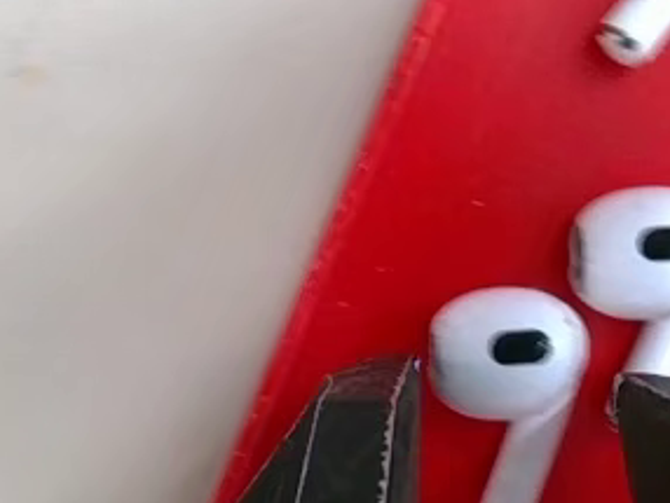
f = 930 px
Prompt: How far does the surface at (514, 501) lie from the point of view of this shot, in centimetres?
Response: It's 11.1 centimetres away.

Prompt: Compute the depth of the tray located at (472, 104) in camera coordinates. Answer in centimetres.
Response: Close to 10.4 centimetres.

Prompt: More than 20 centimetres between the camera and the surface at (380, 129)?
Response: No.

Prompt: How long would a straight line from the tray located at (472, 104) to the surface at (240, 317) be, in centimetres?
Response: Roughly 3.5 centimetres in a straight line.

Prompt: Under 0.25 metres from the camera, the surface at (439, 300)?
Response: Yes.

